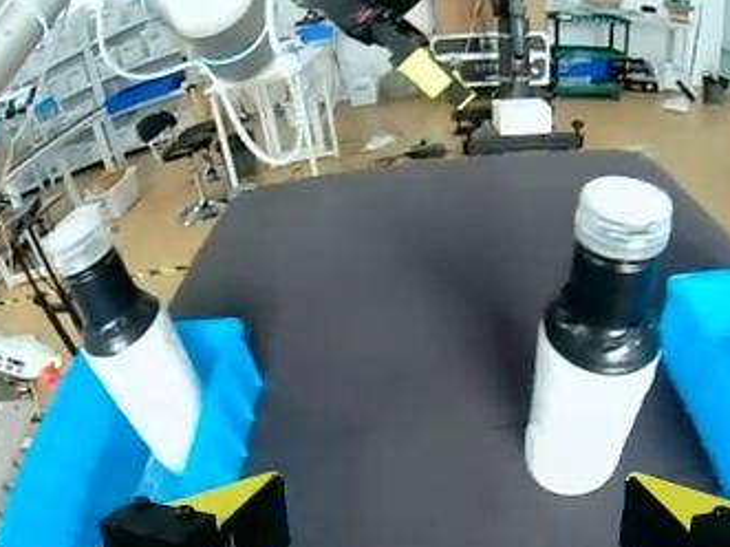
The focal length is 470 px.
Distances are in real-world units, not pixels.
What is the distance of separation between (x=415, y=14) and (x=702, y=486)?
4200mm

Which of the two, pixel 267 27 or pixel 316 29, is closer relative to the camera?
pixel 267 27

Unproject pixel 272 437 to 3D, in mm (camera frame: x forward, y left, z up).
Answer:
(342, 76, -123)

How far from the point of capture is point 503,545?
239mm

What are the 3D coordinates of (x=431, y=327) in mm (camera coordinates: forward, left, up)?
(413, -59, -48)

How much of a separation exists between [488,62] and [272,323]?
11.150ft

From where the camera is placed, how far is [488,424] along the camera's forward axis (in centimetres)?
31.6

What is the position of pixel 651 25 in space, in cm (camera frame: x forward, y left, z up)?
(342.3, -256.1, 252.6)

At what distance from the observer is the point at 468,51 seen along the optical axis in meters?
3.32

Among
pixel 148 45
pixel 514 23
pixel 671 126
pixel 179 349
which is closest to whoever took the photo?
pixel 179 349

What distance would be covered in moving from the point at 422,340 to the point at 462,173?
13.61 inches

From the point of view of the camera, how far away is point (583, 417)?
0.684 feet

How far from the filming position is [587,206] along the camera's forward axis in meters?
0.17

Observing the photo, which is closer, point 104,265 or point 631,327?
point 631,327

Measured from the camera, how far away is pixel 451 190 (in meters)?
0.62

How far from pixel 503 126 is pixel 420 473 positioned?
2.40 meters

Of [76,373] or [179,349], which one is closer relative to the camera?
[179,349]

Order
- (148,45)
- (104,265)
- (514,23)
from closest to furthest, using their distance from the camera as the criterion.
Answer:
(104,265) < (514,23) < (148,45)

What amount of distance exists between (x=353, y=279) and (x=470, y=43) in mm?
3445

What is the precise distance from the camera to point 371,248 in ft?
1.75

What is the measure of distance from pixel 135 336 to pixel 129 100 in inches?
179.94

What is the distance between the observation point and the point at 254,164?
9.696 feet

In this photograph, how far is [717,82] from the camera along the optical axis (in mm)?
3066
